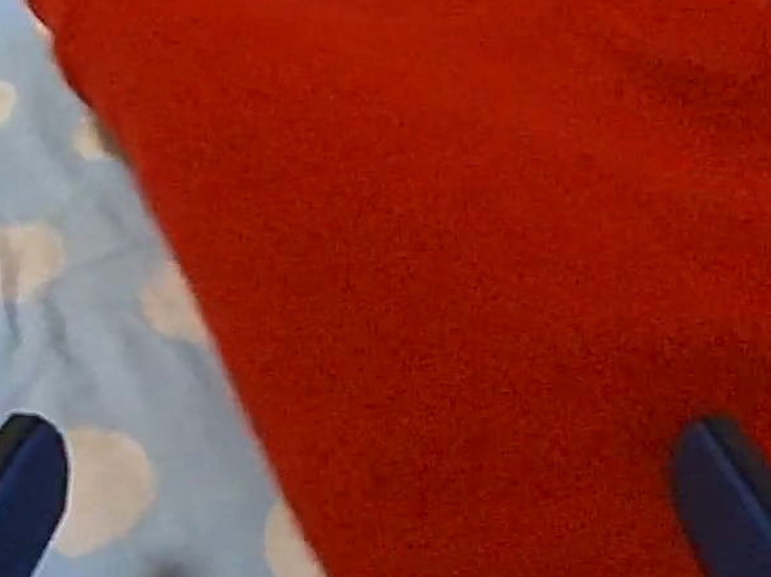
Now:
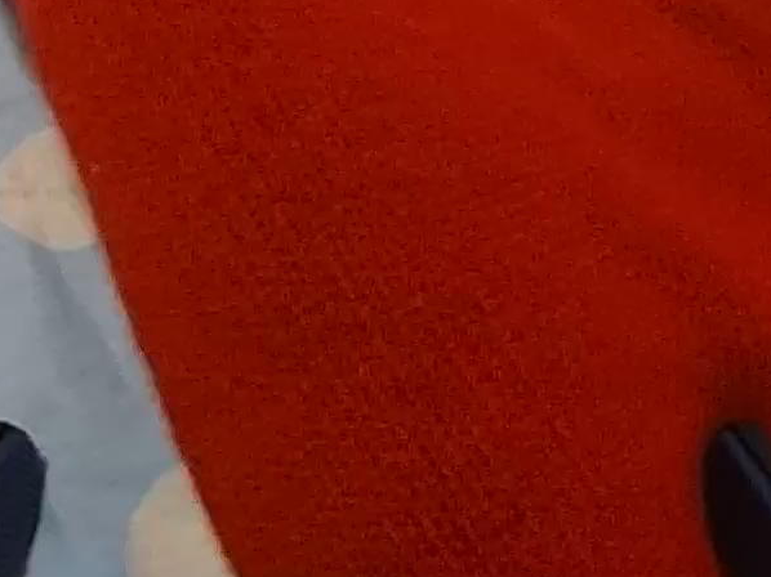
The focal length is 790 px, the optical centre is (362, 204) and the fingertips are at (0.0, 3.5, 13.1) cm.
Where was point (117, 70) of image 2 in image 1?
[219, 205]
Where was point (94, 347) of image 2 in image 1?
[224, 410]
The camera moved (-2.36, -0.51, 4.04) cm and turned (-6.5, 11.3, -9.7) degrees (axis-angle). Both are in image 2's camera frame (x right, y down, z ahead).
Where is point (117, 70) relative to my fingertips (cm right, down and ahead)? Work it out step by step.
In image 1: (219, 205)
Lens distortion: too large to triangulate
Estimated depth ≈ 11.3 cm
Right of the camera ≈ -3.7 cm
Down from the camera ≈ -2.0 cm
Offset = (right, down, depth) − fingertips = (-3.7, -2.0, 11.3) − (0.0, 3.5, 13.1) = (-3.7, -5.5, -1.8) cm
Between the fingers? no
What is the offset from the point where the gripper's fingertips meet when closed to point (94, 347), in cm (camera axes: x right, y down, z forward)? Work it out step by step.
In image 1: (224, 410)
Lens distortion: significant, but it mostly cancels in the depth
Without the rotation = (224, 410) rotated by (6.5, -11.3, 9.7) degrees = (34, 286)
Disparity in y = 286 − 347 = -61 px
Pixels from centre = 286 − 204 = 82 px
Depth = (focal length × move down − pixels from centre × move ahead) / disparity = (790 × (-0.51) − 82 × 4.04) / (-61) = (-402.9 − 331.28) / (-61) = -734.18 / (-61) = 12.0 cm
Right of the camera ≈ -4.3 cm
Down from the camera ≈ 2.3 cm
Offset = (right, down, depth) − fingertips = (-4.3, 2.3, 12.0) − (0.0, 3.5, 13.1) = (-4.3, -1.2, -1.1) cm
Between the fingers? maybe
